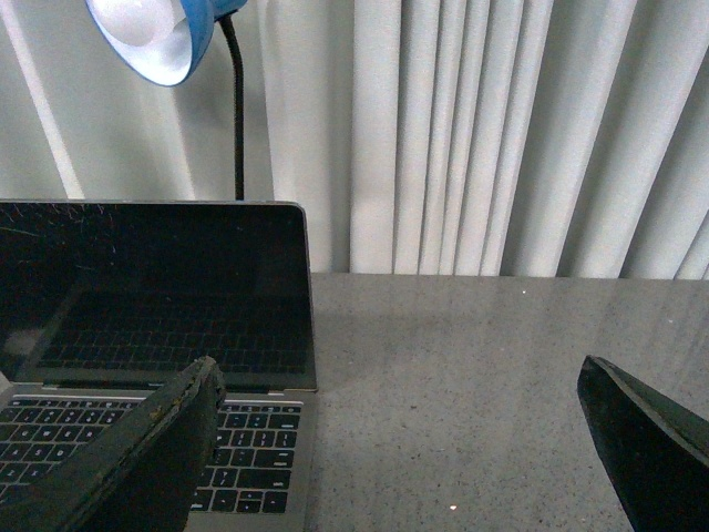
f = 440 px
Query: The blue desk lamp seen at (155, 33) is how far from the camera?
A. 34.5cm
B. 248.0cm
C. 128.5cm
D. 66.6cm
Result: A
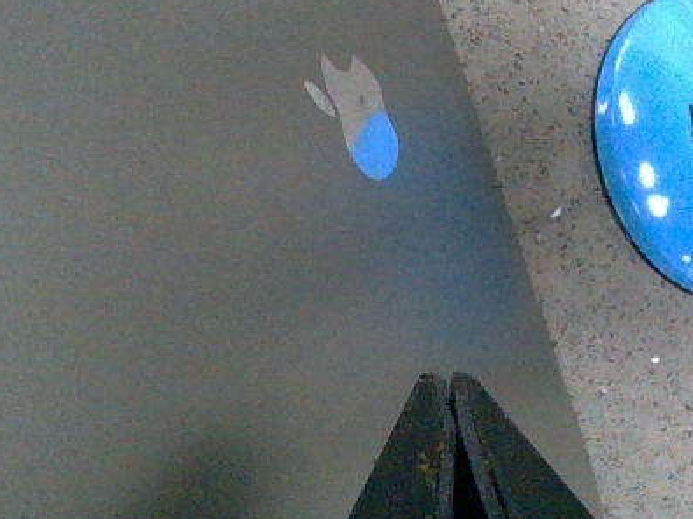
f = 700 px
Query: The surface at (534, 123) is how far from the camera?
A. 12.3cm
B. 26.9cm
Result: B
